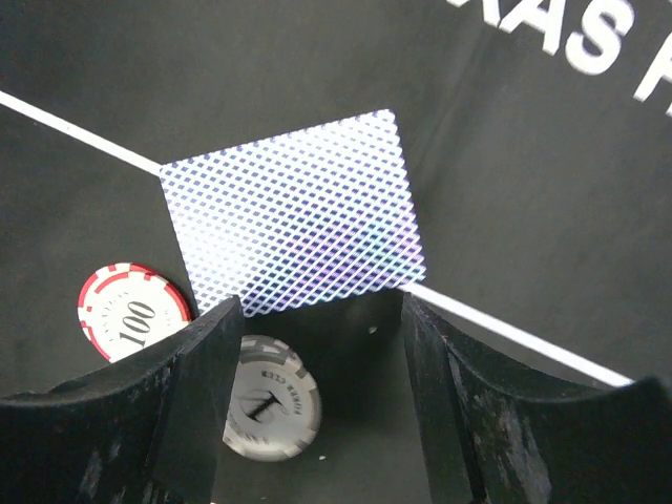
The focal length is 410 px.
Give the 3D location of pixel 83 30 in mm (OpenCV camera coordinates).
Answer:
(-91, -79, 144)

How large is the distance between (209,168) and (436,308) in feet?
0.327

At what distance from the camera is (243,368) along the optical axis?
0.471 ft

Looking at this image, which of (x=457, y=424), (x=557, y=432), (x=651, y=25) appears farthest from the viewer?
(x=651, y=25)

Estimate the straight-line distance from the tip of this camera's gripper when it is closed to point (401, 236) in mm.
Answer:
40

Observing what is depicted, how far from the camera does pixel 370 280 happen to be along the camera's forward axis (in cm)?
15.7

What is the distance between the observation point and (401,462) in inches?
6.70

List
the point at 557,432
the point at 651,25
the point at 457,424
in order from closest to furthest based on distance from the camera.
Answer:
the point at 557,432
the point at 457,424
the point at 651,25

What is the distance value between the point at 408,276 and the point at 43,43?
0.514 feet

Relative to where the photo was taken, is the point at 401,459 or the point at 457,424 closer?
the point at 457,424

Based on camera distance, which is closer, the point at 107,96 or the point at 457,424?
the point at 457,424

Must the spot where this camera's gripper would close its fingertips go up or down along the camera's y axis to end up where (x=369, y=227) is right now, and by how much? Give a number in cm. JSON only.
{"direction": "up", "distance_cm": 3.0}

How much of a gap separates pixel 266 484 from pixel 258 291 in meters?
0.086

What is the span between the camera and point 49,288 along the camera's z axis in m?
0.162

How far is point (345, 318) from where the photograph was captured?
0.525ft

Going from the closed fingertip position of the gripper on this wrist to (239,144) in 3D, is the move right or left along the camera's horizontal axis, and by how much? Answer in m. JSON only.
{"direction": "left", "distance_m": 0.030}

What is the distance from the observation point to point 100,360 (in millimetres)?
167

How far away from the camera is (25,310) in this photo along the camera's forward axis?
0.164 meters

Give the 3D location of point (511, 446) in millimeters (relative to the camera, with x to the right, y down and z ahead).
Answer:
(26, 28, 60)

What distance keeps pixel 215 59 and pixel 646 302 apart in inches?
7.18

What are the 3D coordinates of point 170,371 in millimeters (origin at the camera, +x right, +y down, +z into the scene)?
(-36, 25, 88)

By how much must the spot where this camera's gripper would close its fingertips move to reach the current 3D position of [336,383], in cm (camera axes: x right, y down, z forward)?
(0.5, 3.2, 1.6)

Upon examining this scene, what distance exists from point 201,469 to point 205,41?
13.6 cm

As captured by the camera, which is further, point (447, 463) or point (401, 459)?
point (401, 459)

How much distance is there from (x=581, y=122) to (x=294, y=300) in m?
0.122

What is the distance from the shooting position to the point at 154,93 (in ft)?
0.483

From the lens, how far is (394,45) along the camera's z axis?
0.141 m
